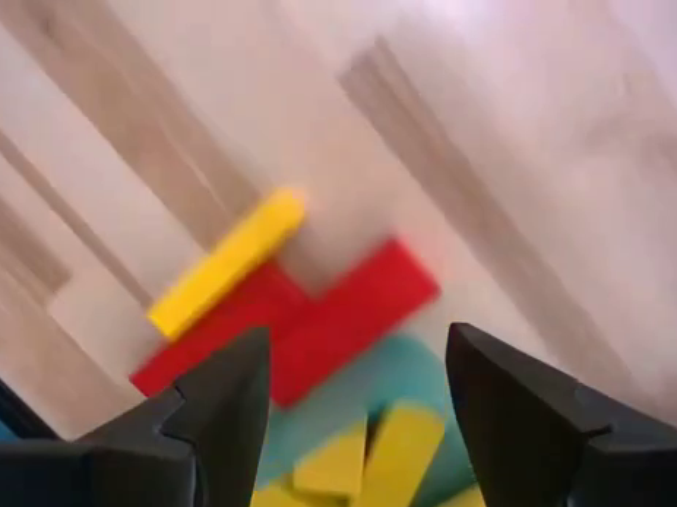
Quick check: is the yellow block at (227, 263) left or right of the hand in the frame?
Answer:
left
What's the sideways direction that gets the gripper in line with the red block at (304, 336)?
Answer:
left
